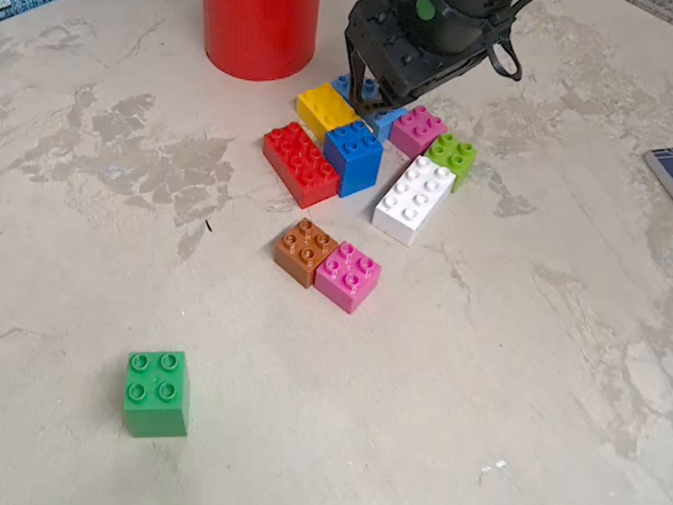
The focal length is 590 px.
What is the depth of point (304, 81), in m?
0.528
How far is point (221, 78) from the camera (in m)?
0.530
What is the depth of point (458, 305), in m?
0.389
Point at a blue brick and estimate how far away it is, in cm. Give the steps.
Location: (353, 147)
Edges: (344, 126), (367, 188)
Span in pixels = √((367 − 344)² + (188 − 126)²) = 66 px
True span ≈ 4.6 cm
Depth = focal length × true span / span in pixels = 590 × 4.6 / 66 = 41.1 cm
